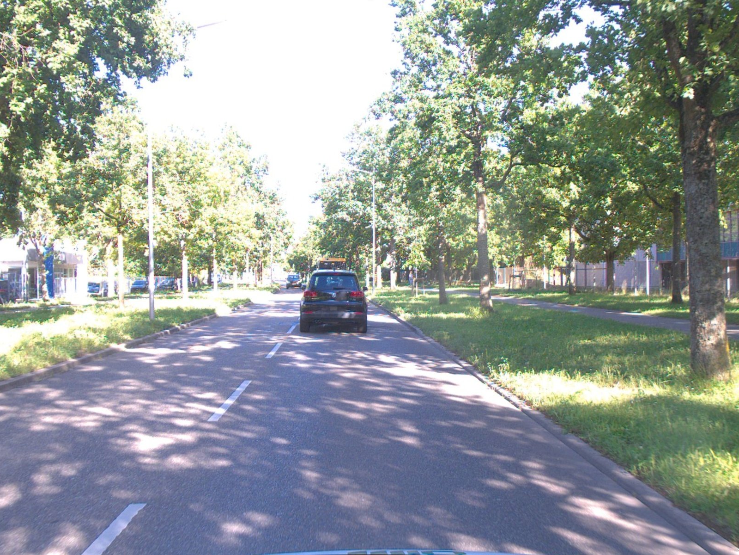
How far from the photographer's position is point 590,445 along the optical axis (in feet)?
22.1

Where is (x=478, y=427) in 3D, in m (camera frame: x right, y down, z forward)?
(1.12, 1.47, 7.67)

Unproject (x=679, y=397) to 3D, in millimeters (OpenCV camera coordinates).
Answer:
(3434, 1262, 8269)

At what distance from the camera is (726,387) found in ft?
28.9

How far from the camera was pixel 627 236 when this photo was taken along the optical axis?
4058 cm

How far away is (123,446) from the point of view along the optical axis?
679 cm

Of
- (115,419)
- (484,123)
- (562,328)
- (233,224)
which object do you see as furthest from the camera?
(233,224)

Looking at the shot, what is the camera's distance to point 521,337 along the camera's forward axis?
16.2 meters

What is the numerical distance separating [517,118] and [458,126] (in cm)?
211

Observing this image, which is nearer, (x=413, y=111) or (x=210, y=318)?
(x=413, y=111)

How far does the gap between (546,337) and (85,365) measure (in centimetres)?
964

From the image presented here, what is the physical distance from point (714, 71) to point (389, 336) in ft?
37.5

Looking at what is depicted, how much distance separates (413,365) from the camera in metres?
13.0

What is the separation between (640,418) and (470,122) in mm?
15921

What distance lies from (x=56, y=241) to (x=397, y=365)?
4539 centimetres

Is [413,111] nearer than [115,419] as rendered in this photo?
No

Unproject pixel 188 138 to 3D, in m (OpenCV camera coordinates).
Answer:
(-9.15, -6.70, 37.58)

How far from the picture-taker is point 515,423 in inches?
308

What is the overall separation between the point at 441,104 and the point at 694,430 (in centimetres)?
1650

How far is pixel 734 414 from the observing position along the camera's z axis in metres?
7.37

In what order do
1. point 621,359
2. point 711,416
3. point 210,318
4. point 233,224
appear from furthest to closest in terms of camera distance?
point 233,224 → point 210,318 → point 621,359 → point 711,416

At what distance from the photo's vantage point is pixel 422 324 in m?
21.2

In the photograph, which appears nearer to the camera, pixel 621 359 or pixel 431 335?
pixel 621 359
